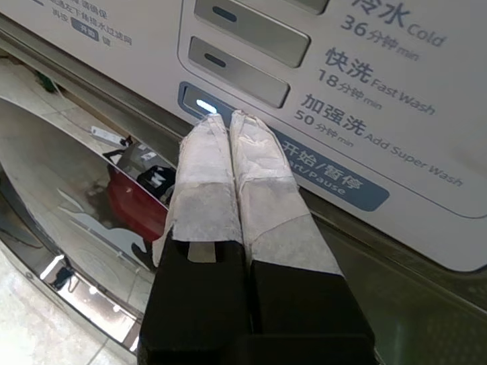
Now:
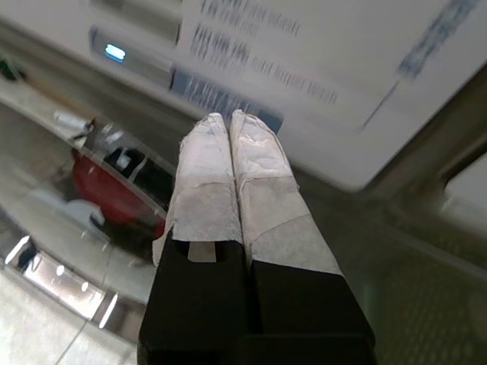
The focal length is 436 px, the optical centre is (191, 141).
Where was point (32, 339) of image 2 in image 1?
[54, 351]
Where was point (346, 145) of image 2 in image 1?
[456, 228]
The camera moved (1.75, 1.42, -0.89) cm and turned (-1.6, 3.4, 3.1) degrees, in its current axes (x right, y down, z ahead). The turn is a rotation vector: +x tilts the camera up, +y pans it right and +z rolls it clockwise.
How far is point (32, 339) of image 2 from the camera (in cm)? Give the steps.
Match in image 1: (54, 351)
Lens distortion: small
Corrected for the turn = (54, 351) rotated by (1.6, -3.4, -3.1) degrees = (38, 348)
Shift in y = 348 - 339 = 9 px, too small to triangulate
Depth by eye: about 89.4 cm
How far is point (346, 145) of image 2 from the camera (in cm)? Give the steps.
Match in image 1: (456, 228)
Lens distortion: small
Corrected for the turn = (456, 228) rotated by (1.6, -3.4, -3.1) degrees = (424, 200)
Shift in x = 424 - 346 = 78 px
Pixels from centre = 424 - 191 = 233 px
Depth = (focal length * move right - pixels from centre * move ahead) / shift = (436 * 1.75 - 233 * (-0.89)) / 78 = (763 - (-207.37)) / 78 = 970.37 / 78 = 12.4 cm
